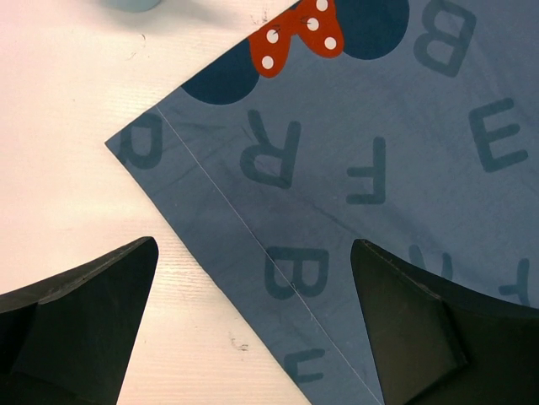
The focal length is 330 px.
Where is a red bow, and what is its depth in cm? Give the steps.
Position in the image: (313, 20)
Edge pixels: (250, 50), (338, 22)
Apparent size = √((338 - 250)² + (50 - 22)²) = 92 px
Real size ≈ 7.4 cm
Distance = focal length · real size / apparent size = 330 · 7.4 / 92 = 26.5 cm
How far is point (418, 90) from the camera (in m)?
0.273
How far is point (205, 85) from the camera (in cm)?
25.9
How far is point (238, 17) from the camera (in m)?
0.256
